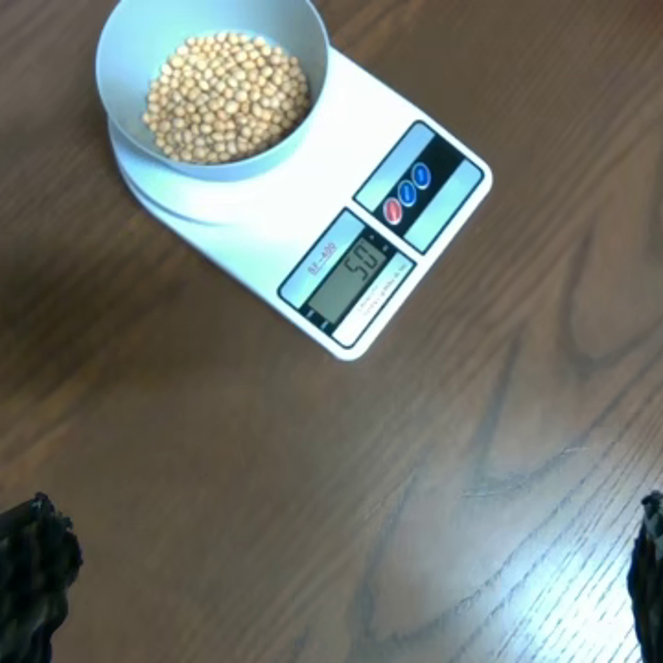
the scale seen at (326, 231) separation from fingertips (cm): 28
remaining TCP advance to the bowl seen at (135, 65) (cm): 29
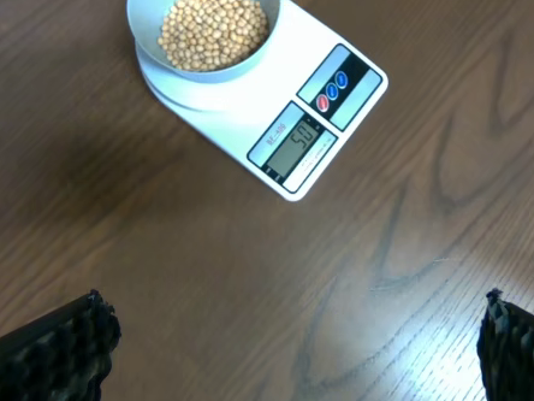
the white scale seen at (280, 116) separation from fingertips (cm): 28
